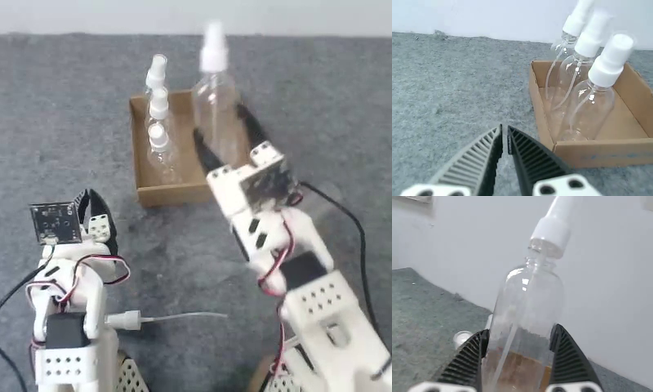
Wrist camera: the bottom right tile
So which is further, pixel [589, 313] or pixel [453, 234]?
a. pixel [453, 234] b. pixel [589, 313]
a. pixel [453, 234]

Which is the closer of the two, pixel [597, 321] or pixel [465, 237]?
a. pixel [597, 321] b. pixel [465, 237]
a. pixel [597, 321]

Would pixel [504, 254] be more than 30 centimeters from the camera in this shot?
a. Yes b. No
a. Yes

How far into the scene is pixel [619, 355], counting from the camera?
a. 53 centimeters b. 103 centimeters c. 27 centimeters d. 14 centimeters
a. 53 centimeters

